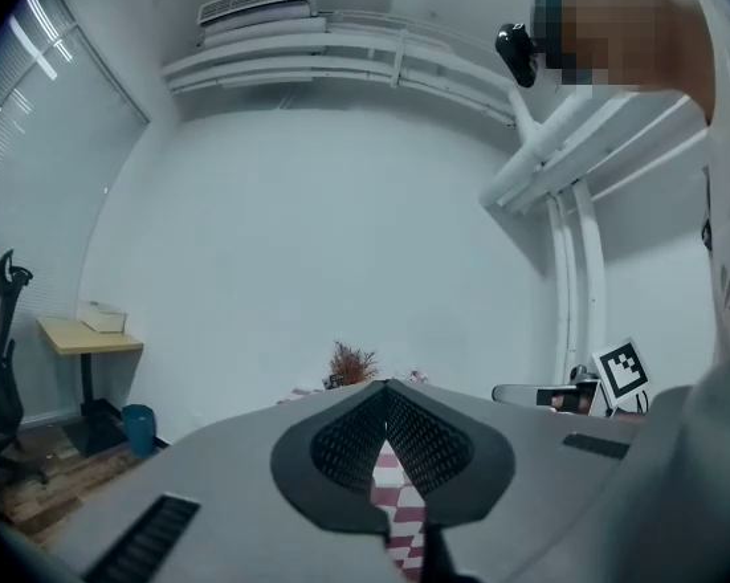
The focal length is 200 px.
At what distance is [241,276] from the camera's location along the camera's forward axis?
1.01 meters

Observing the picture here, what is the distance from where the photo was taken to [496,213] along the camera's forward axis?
1.14 metres

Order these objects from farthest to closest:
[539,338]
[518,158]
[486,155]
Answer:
[486,155] → [539,338] → [518,158]

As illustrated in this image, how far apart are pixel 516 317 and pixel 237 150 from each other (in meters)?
2.19

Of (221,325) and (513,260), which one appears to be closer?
(221,325)

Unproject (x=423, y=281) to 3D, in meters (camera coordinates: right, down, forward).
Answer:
(0.313, -0.053, 1.046)

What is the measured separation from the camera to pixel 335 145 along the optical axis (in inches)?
45.36

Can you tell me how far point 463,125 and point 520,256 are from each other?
119.9 centimetres

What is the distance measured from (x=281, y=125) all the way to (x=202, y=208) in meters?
0.82

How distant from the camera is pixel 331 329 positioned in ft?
3.25

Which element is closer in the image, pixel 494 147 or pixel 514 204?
pixel 514 204

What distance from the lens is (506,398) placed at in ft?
0.61

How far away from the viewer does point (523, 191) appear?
0.95 m

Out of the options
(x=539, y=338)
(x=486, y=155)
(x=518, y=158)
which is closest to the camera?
(x=518, y=158)

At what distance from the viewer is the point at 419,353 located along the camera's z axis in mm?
990

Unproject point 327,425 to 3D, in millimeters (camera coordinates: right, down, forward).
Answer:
(-15, 52, 69)

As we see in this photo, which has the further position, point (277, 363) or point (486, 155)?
point (486, 155)

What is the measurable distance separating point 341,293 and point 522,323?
1130mm

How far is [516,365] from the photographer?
100.0cm

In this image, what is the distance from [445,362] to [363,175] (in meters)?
1.19

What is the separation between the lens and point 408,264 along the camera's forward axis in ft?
3.46

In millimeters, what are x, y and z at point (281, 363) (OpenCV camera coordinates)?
(-424, 364, 955)

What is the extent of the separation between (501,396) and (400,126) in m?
1.69
